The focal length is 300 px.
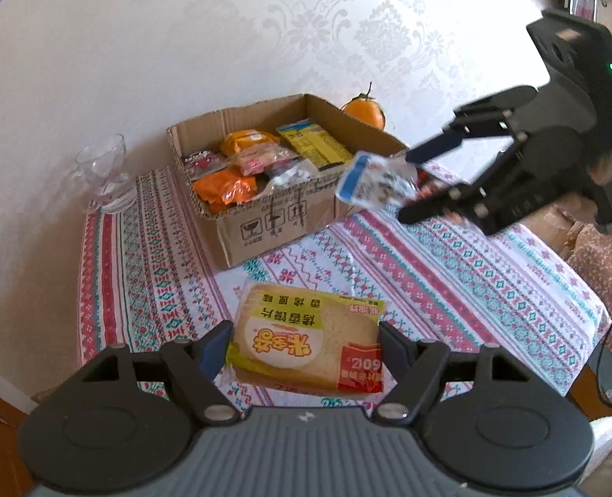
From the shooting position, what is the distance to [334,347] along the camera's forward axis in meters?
0.136

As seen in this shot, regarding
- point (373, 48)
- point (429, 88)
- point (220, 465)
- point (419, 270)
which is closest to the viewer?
point (220, 465)

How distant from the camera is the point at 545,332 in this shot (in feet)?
0.734

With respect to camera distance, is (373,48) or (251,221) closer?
(251,221)

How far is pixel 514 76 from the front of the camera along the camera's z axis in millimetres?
778

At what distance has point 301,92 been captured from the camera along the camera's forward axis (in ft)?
1.594

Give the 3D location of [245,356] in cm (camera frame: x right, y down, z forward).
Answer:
(-2.9, 5.1, 13.1)

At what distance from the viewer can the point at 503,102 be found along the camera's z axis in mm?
175

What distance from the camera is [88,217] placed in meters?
0.358

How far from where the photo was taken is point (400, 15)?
1.492 ft

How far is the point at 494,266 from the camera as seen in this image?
0.293m

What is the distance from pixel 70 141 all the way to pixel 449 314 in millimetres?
544

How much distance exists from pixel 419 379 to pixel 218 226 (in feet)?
0.692

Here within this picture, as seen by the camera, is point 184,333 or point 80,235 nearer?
point 184,333

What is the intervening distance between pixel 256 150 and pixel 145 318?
25.2 cm

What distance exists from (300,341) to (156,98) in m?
0.418

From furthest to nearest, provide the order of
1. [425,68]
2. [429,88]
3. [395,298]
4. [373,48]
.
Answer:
[429,88] > [425,68] > [373,48] > [395,298]

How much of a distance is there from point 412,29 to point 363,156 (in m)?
0.508

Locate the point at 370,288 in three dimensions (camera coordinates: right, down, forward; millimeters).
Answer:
(62, 37, 275)

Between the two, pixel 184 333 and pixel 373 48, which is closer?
pixel 184 333

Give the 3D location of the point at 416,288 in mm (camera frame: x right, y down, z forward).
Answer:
(108, 38, 273)

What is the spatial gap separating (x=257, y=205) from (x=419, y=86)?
0.604 m

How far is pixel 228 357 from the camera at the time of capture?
5.18 inches
